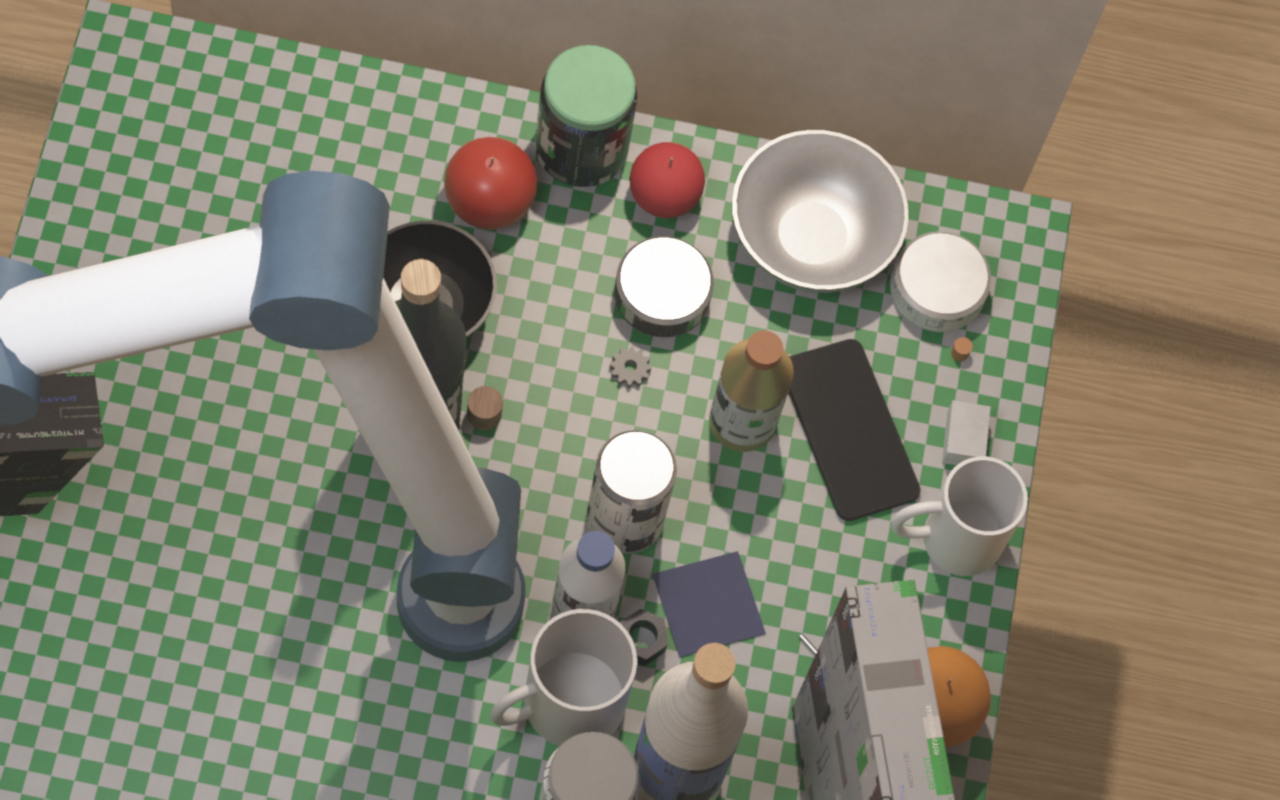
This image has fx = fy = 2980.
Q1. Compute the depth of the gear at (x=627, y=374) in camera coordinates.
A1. 2.57 meters

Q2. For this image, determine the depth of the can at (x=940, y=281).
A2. 2.60 meters

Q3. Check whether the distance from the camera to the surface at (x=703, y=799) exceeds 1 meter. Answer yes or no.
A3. yes

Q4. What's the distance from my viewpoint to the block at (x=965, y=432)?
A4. 2.56 meters

